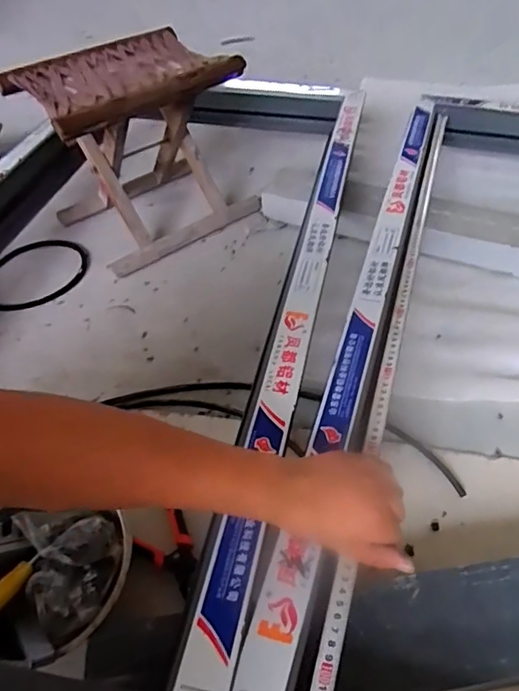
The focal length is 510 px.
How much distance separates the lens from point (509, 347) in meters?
0.730

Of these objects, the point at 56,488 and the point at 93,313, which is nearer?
the point at 56,488

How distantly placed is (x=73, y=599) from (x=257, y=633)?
0.697ft

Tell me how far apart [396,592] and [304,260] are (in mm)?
430

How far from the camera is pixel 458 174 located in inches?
42.43

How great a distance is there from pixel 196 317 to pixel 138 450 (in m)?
0.527

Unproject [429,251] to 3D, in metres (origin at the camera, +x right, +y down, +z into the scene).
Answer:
(0.292, -0.158, 0.859)

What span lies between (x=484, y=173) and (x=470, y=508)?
782mm

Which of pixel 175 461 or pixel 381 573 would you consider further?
pixel 381 573

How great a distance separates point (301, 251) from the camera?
2.315ft

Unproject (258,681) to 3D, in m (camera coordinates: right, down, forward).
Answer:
(-0.001, 0.247, 0.352)

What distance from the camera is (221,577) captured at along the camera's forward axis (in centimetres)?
39.5

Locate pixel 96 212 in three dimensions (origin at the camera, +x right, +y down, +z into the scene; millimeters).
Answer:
(-315, -257, 1051)

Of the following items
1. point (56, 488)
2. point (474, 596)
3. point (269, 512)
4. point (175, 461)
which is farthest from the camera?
point (474, 596)

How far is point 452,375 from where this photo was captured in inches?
27.88

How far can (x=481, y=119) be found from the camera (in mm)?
1002

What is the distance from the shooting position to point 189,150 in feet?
3.254

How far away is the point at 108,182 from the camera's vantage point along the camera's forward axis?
2.997 feet

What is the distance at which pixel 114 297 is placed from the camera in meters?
0.880

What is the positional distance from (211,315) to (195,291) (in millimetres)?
65

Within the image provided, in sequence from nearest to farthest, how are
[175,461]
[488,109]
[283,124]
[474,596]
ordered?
[175,461] → [474,596] → [488,109] → [283,124]

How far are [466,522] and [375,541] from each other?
0.238 meters

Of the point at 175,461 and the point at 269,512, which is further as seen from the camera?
the point at 269,512
